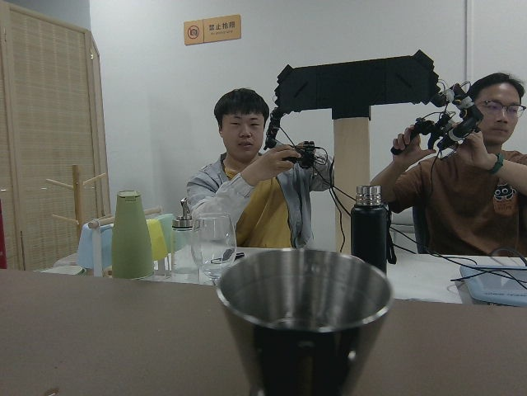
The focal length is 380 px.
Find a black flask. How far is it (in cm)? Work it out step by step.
Position in the image: (368, 212)
Endpoints: (351, 229), (386, 229)
Span in the image = 386 − 351 = 35 px
Actual span ≈ 6.8 cm
Depth = focal length × actual span ÷ span in the image = 380 × 6.8 ÷ 35 = 73.8 cm
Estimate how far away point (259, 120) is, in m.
1.360
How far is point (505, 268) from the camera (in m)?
0.832
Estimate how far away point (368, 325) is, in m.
0.216
